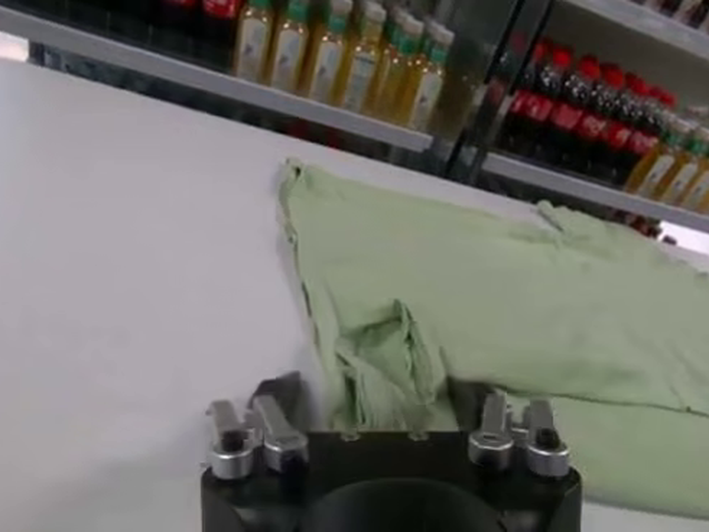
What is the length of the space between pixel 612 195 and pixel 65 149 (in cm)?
115.7

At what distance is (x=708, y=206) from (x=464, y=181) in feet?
2.395

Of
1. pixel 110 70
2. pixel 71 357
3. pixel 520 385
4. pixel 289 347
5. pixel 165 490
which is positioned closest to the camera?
pixel 165 490

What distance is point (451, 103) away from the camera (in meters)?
0.978

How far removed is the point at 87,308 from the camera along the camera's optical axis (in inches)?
8.81

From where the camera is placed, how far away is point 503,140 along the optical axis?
107.2 cm

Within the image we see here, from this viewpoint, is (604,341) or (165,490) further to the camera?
(604,341)

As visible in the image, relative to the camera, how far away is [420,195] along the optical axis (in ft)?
1.582

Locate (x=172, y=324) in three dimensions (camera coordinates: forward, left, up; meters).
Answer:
(0.234, 0.090, -0.029)

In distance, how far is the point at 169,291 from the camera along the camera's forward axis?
0.829ft

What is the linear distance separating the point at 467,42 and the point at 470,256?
2.331ft

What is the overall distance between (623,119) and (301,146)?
35.46 inches

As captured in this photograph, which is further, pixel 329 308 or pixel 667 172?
pixel 667 172

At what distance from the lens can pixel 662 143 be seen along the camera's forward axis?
3.708 ft

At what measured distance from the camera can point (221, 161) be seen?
1.326 feet

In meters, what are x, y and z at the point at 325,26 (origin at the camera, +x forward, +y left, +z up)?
(0.906, 0.055, 0.452)

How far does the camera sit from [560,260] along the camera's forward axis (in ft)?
1.486

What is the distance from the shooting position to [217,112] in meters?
1.120

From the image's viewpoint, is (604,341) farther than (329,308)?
Yes

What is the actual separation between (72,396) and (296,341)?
0.107 m

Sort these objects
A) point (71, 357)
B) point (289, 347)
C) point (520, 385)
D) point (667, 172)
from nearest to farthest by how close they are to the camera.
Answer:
1. point (71, 357)
2. point (289, 347)
3. point (520, 385)
4. point (667, 172)

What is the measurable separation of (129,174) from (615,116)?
1.081 meters

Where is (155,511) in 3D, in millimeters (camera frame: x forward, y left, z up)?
(160, 69, -84)
